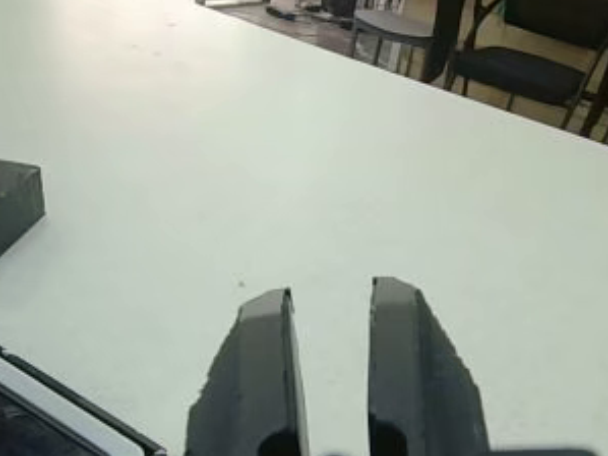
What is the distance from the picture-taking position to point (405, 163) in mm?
473

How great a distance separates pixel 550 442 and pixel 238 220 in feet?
0.671

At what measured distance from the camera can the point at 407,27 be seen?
246.5 cm

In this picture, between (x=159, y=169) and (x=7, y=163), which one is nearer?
(x=7, y=163)

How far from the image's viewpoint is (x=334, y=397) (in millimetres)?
231

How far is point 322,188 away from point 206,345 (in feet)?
0.605

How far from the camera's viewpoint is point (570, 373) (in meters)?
0.266

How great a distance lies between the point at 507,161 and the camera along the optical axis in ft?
1.685

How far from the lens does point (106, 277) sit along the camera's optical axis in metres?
0.281

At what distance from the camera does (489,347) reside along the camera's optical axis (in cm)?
27.7

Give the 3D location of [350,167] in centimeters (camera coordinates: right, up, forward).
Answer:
(3.5, 4.3, 45.1)

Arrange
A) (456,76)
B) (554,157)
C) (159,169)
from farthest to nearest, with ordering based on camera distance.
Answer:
(456,76) > (554,157) > (159,169)

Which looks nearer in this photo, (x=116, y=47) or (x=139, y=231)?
(x=139, y=231)

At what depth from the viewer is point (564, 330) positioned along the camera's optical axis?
0.976 feet

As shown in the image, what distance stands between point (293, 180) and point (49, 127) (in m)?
0.165

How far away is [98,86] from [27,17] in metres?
0.213

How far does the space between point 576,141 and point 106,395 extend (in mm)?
525

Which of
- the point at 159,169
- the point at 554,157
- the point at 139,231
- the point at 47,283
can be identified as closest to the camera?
the point at 47,283

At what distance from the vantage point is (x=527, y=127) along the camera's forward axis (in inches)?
23.98

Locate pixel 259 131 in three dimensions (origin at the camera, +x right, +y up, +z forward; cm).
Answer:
(-3.4, 7.3, 48.5)

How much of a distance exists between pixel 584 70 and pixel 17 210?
7.935 ft

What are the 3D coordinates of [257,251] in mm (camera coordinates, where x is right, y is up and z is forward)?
(-25, -13, 324)

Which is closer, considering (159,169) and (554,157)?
(159,169)
